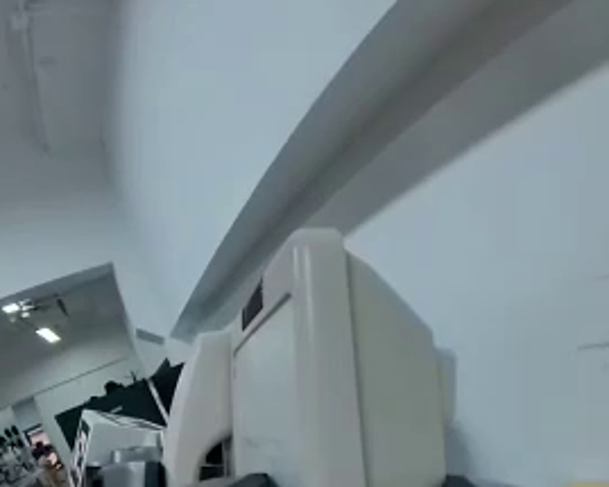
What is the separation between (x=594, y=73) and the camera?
0.350 metres

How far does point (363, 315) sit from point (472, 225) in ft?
1.778

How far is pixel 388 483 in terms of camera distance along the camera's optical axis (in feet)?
0.219

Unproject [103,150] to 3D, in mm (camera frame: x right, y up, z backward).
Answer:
(-1799, 873, -2972)

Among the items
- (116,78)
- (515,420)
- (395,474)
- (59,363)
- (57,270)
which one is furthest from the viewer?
(59,363)

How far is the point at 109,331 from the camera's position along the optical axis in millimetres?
5772

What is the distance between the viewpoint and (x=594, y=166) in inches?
14.59

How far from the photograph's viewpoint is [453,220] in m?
0.580

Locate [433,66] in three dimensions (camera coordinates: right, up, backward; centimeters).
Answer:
(19.9, 29.6, -52.4)

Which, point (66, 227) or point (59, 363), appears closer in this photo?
point (66, 227)

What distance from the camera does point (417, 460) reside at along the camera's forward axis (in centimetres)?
7.2

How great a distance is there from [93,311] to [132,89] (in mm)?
5368

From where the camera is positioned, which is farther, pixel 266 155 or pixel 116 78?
pixel 116 78

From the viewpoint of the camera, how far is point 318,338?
0.260 ft

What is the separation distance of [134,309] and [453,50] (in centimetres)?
268.0

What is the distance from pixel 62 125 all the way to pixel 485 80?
3049 mm

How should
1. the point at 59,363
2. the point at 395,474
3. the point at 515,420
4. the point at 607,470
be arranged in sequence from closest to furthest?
1. the point at 395,474
2. the point at 607,470
3. the point at 515,420
4. the point at 59,363

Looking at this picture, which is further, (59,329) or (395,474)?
(59,329)

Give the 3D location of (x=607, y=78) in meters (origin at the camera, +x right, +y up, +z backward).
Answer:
(0.374, 0.238, -0.336)

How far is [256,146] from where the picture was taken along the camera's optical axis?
30.38 inches

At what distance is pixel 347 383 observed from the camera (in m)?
0.075

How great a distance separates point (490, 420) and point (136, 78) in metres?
1.990

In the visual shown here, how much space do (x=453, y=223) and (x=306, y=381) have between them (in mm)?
574
